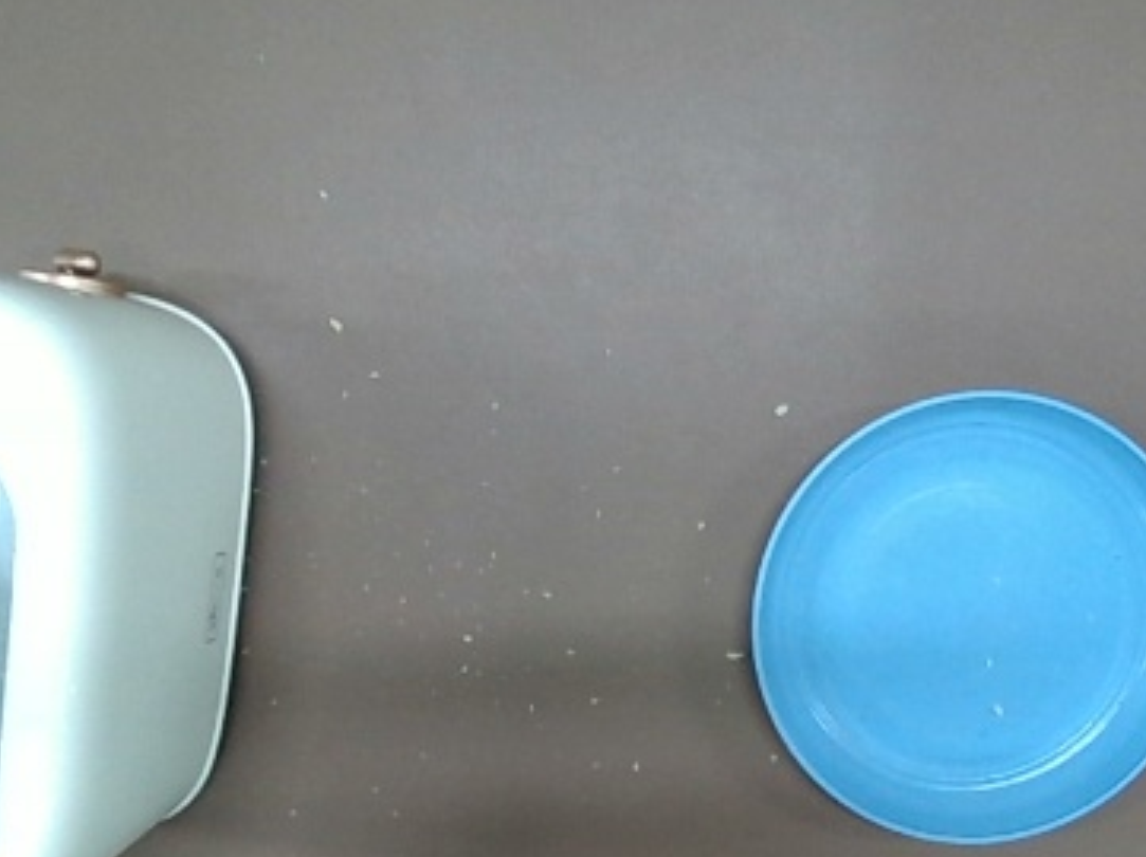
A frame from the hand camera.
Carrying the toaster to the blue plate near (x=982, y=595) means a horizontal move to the right in the frame.
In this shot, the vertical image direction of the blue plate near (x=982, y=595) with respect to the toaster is down.
